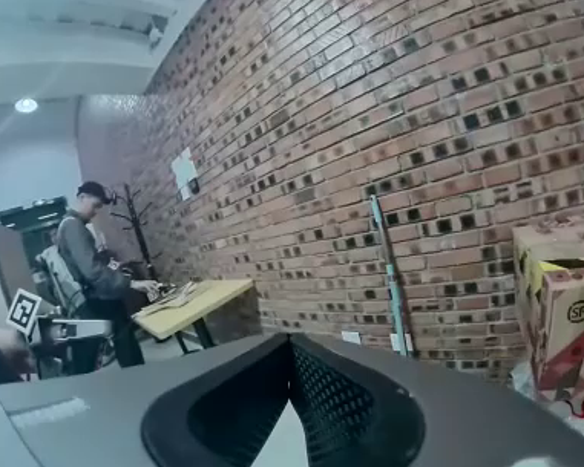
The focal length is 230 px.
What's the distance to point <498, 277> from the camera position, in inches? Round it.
24 in.
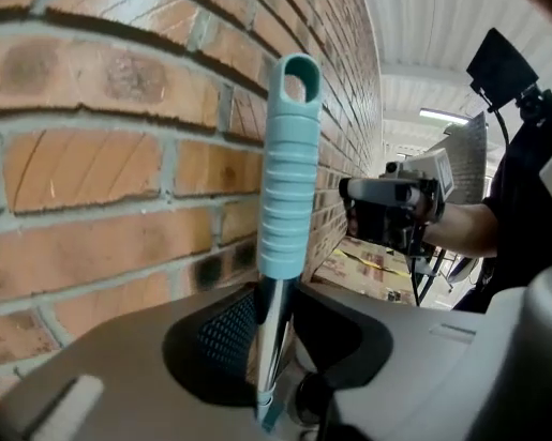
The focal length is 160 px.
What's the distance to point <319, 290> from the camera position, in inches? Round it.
3 in.
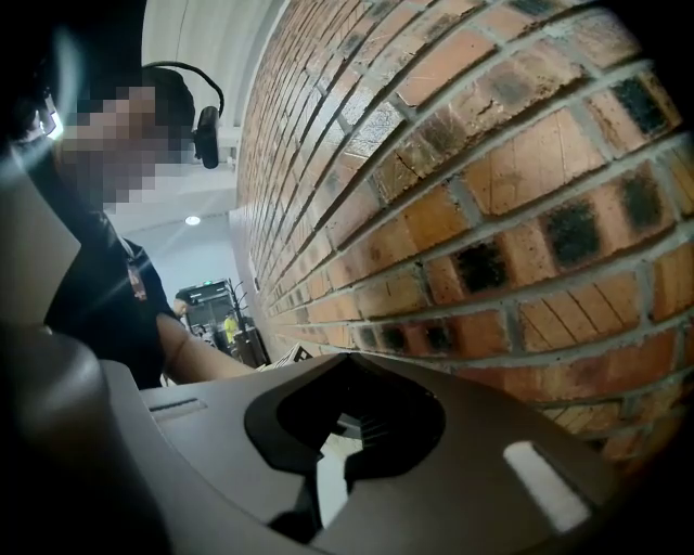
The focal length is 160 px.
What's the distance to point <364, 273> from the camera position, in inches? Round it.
9 in.
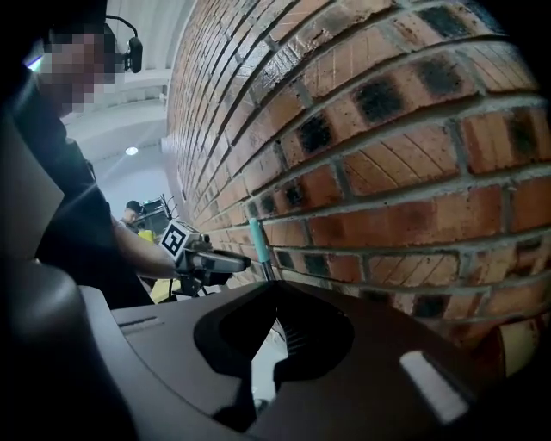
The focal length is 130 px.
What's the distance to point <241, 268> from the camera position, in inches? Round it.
10 in.
